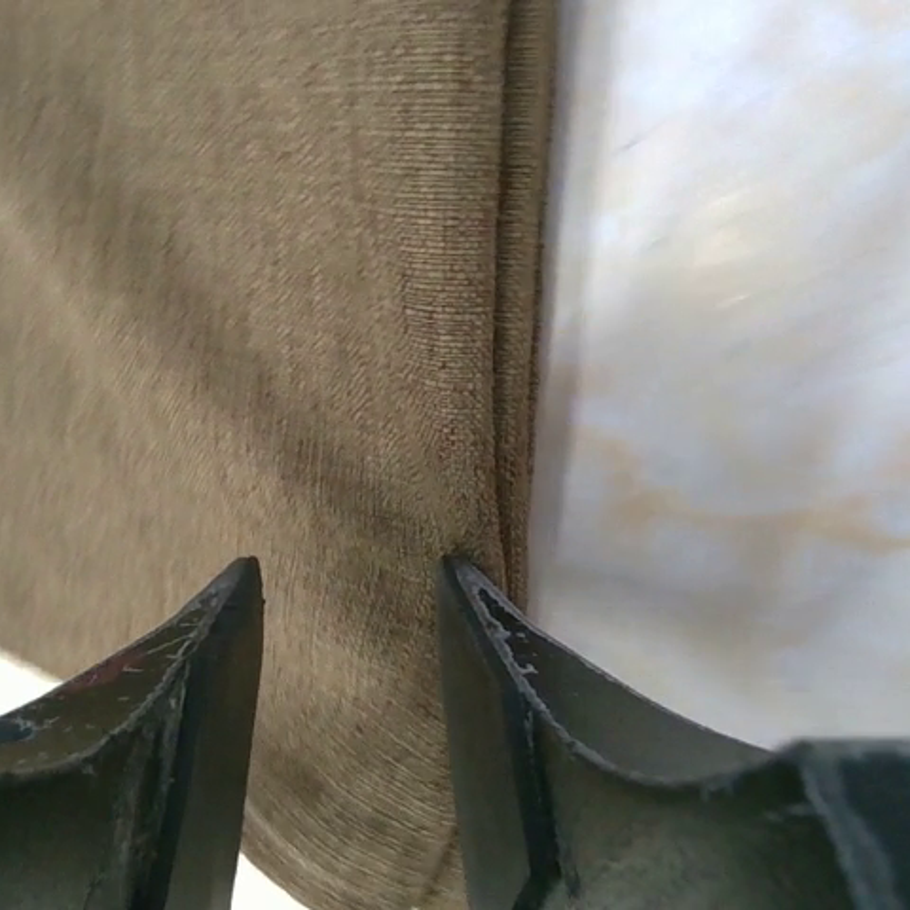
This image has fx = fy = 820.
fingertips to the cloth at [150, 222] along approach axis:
6.3 cm
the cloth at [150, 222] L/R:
Left
